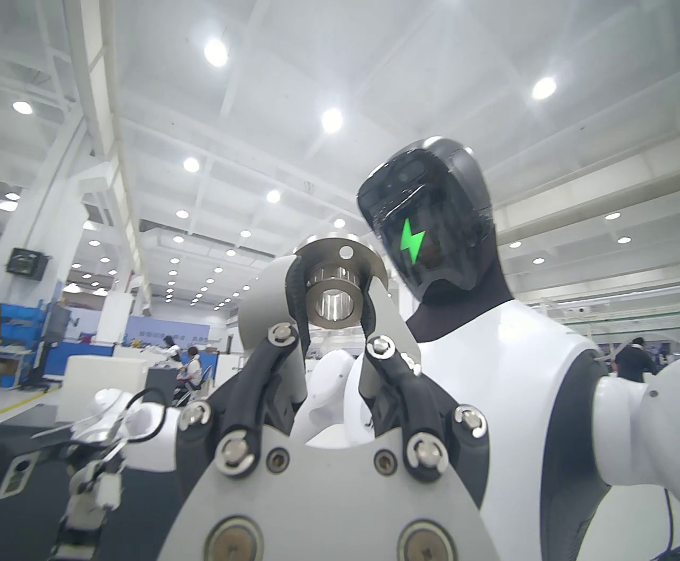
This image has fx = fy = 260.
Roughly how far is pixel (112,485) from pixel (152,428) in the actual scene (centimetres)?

18.9

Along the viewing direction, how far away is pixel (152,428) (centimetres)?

43.0

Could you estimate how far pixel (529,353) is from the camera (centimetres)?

23.7

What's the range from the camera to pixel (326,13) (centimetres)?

254.8

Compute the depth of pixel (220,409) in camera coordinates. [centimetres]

7.7

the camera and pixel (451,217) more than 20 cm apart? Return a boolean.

true

